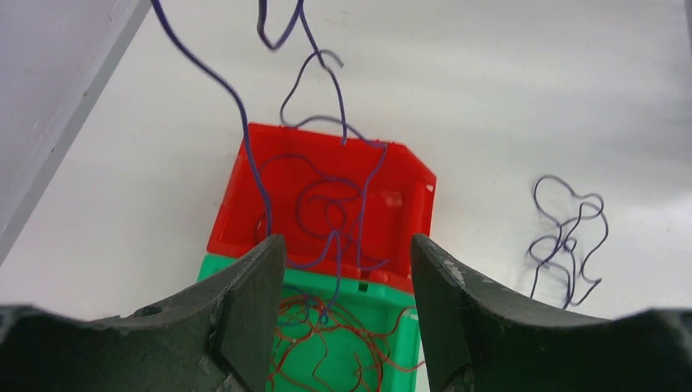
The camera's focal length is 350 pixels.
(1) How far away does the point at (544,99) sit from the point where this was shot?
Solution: 42.1 cm
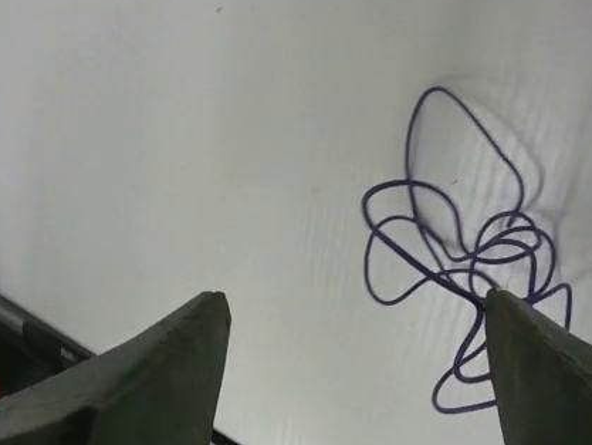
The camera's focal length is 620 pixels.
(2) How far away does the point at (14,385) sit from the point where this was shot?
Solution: 46.7 cm
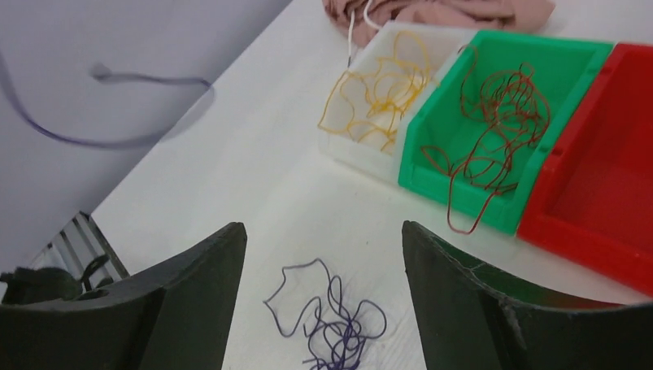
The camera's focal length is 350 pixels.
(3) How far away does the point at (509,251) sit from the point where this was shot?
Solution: 31.8 cm
